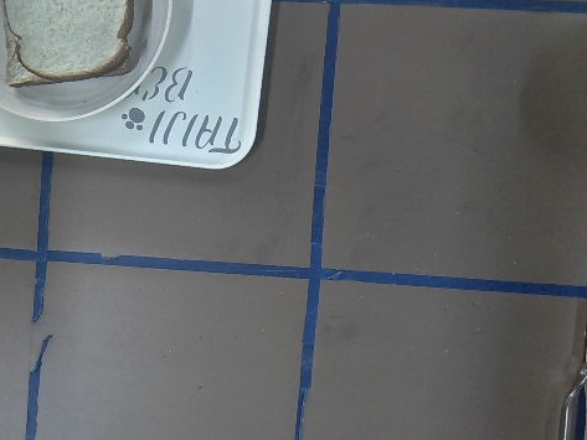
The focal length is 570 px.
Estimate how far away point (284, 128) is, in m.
0.502
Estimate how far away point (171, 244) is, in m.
0.514
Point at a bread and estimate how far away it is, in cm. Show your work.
Location: (70, 15)
Endpoints: (5, 26), (131, 20)
Apparent size = √((131 - 5)² + (26 - 20)²) = 126 px
True size ≈ 10.6 cm
Distance from the camera = focal length × true size / apparent size = 570 × 10.6 / 126 = 48.0 cm
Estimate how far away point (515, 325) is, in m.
0.495
